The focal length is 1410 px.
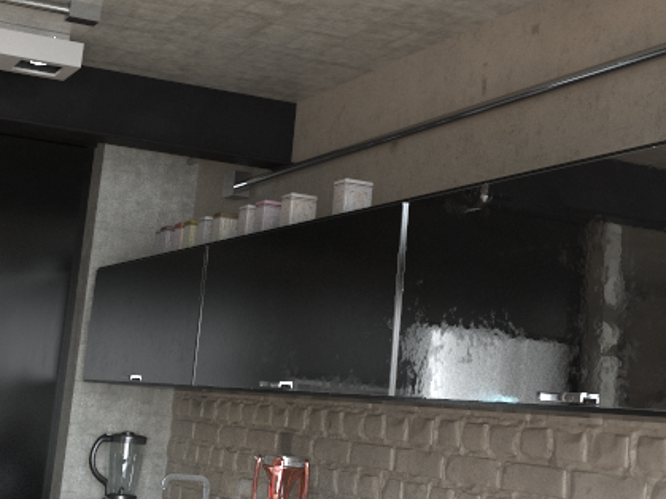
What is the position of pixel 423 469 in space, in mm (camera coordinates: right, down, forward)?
(226, 540, 3601)

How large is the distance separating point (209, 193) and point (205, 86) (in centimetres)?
94

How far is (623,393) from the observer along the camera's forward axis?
87.2 inches

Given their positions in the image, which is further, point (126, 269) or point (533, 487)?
point (126, 269)

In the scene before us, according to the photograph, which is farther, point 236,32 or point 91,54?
point 91,54

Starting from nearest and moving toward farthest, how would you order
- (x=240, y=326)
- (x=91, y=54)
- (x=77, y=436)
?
(x=240, y=326), (x=91, y=54), (x=77, y=436)

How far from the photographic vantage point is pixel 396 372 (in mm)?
2942

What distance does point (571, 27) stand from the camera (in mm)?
3185

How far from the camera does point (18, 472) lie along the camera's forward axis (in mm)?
5422

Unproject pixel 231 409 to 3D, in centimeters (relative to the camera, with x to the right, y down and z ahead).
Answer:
(-35, 54, 492)

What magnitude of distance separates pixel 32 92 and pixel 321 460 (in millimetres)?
1425

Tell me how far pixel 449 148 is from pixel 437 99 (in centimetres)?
17

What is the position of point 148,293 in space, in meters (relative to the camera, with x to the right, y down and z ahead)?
(-0.60, 0.14, 4.67)

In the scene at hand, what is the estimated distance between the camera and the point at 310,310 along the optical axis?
11.1ft

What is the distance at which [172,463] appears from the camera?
5.43m

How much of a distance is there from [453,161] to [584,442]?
0.93 metres

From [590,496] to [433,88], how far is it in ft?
4.24

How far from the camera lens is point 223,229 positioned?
170 inches

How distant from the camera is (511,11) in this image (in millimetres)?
3445

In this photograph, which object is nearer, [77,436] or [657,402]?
[657,402]

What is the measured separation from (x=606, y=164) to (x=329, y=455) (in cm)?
200

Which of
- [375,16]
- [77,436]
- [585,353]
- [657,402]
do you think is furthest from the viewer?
[77,436]

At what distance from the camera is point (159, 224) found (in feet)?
18.2
